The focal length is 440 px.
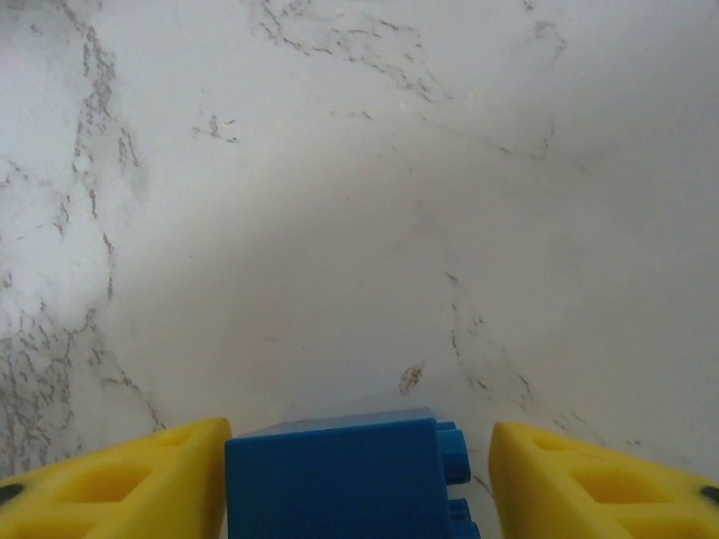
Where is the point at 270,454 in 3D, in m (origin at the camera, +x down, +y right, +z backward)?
(0.032, -0.016, -0.078)

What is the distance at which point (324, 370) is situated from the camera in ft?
0.365

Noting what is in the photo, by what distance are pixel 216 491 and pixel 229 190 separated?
0.079 meters

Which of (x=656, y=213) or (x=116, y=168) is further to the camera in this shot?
(x=116, y=168)

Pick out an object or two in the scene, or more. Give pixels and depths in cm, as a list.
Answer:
- blue lego (337, 477): 7.6 cm

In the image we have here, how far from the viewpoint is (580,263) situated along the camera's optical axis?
10.9 cm

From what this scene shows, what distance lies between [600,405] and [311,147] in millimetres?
99

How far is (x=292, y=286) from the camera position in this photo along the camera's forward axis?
0.117m

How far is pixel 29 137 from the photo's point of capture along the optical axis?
14.0 cm

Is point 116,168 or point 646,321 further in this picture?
point 116,168

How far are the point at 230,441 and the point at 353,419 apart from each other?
2.6 cm

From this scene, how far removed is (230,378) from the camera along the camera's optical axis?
0.373 ft

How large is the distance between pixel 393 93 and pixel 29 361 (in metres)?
0.127

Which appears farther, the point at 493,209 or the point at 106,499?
the point at 493,209

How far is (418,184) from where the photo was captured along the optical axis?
4.70 inches

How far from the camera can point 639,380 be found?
0.101m

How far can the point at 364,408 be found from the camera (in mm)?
108

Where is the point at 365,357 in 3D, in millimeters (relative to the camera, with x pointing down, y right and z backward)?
(21, 2, -111)
